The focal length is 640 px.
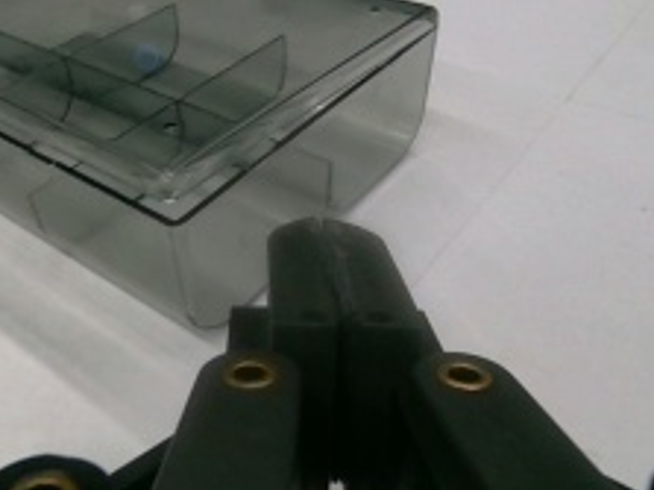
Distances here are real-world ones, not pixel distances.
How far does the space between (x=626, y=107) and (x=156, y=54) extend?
0.191 meters

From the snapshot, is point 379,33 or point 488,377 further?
point 379,33

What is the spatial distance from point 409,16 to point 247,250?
0.316 feet

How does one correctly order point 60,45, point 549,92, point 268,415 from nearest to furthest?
point 268,415, point 549,92, point 60,45

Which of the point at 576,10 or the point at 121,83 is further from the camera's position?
the point at 576,10

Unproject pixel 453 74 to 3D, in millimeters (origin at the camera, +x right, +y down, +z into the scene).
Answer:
(52, -72, 277)

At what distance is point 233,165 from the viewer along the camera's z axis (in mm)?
146

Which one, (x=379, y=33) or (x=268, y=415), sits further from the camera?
(x=379, y=33)

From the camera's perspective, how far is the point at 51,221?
17.5 centimetres

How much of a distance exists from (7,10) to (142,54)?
63 millimetres

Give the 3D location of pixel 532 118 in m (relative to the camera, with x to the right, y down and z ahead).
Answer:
(0.077, -0.048, 0.252)

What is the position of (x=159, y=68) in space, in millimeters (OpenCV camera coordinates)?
(-73, -77, 274)

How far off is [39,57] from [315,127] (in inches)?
5.38

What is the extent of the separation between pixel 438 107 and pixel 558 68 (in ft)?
0.205

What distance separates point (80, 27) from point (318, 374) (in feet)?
0.930

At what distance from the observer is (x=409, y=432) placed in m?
0.067

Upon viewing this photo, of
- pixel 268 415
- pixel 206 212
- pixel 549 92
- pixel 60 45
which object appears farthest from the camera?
pixel 60 45

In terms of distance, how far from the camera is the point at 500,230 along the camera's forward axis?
0.202 m

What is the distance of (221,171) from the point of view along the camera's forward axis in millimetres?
144

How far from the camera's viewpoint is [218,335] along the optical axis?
169mm

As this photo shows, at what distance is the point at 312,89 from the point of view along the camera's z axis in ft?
0.551

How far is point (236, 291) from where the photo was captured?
169 millimetres

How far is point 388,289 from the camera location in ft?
0.256
